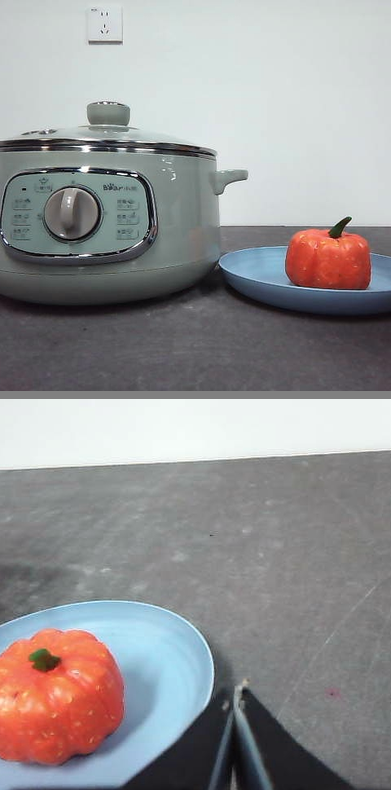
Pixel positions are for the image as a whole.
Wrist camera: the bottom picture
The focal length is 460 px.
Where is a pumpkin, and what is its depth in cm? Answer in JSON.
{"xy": [48, 696], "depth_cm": 23.9}
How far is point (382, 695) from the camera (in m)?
0.288
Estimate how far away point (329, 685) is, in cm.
30.1
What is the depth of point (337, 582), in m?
0.403
